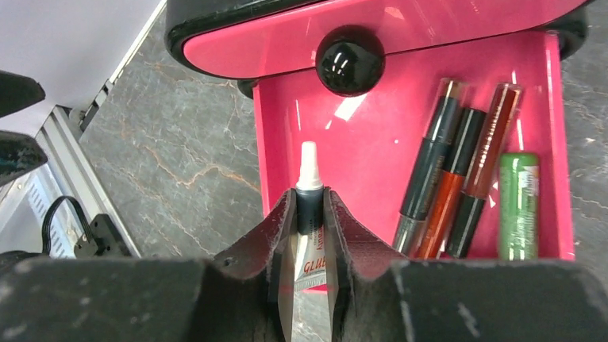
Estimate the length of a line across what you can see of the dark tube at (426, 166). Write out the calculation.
Actual size ≈ 1.6 cm
Edge pixels: (415, 163), (441, 171)
Apparent size = √((441 - 415)² + (171 - 163)²) = 27 px
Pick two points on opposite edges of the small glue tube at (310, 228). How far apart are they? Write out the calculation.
Actual size ≈ 6.7 cm
Edge pixels: (310, 141), (310, 287)
Apparent size = 287 - 141 = 146 px
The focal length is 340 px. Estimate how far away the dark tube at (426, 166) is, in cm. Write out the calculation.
Depth = focal length · actual size / apparent size = 340 · 1.6 / 27 = 20.1 cm
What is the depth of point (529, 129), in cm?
18.7
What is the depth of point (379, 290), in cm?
4.3
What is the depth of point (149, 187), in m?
0.41
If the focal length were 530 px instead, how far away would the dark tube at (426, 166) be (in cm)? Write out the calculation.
Depth = focal length · actual size / apparent size = 530 · 1.6 / 27 = 31.4 cm
